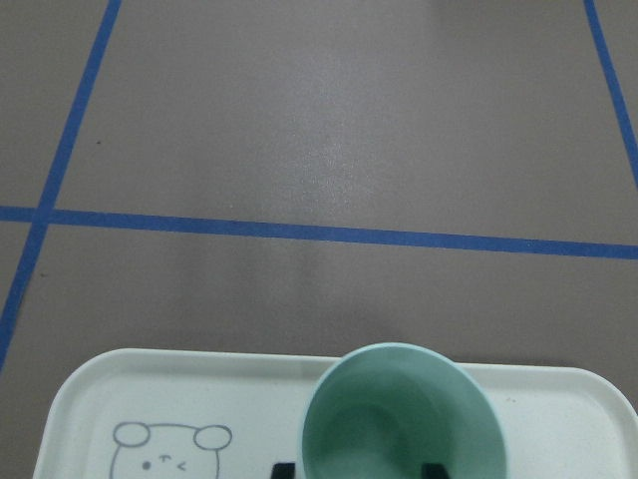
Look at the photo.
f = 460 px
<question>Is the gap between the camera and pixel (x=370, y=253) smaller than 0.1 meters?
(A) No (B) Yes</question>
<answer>A</answer>
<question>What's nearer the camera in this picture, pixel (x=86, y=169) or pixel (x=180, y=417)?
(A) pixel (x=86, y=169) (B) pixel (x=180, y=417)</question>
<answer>B</answer>
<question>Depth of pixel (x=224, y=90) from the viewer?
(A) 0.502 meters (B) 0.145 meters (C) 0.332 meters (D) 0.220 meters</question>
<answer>C</answer>
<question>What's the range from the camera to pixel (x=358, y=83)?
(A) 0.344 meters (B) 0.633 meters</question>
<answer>A</answer>
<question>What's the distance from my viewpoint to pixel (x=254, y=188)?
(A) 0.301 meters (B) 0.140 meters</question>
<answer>A</answer>
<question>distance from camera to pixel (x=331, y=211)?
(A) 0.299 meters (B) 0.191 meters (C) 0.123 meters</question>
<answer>A</answer>
